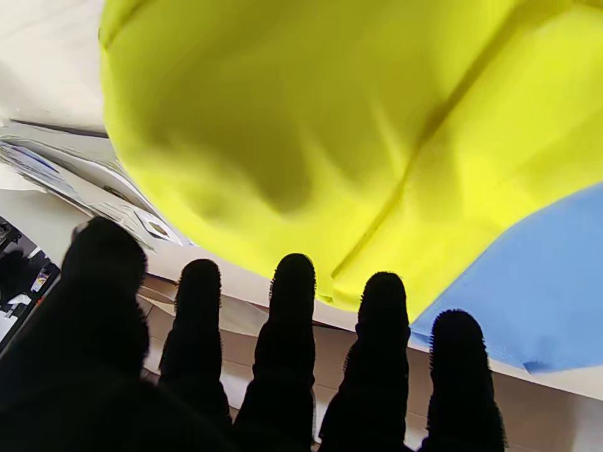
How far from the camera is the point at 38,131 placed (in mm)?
397

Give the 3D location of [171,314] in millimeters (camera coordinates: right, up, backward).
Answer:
(-332, -227, -855)

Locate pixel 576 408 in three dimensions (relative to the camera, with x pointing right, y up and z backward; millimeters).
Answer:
(362, -240, -459)

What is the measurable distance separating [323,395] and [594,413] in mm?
365

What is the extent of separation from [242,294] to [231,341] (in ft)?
0.467

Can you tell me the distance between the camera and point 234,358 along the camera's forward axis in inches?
27.68

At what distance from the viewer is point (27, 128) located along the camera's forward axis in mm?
406

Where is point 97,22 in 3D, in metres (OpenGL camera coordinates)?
(-0.138, 0.137, -0.225)

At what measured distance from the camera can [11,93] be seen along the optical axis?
35.7 cm

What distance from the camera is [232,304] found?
77.7cm

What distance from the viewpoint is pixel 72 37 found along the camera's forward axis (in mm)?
247

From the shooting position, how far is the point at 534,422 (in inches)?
18.00

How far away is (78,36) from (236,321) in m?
0.626

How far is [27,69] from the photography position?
0.307 meters

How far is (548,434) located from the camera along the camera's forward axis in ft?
1.466
